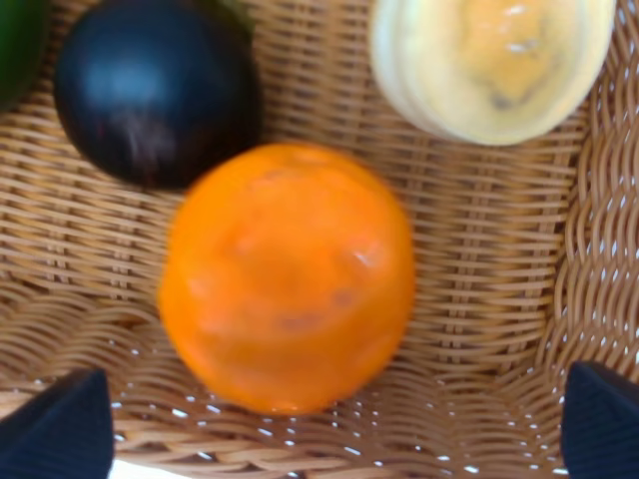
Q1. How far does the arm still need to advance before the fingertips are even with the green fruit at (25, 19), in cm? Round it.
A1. Approx. 12 cm

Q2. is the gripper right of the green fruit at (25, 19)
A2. Yes

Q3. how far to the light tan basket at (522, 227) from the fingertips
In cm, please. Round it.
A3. Approx. 13 cm

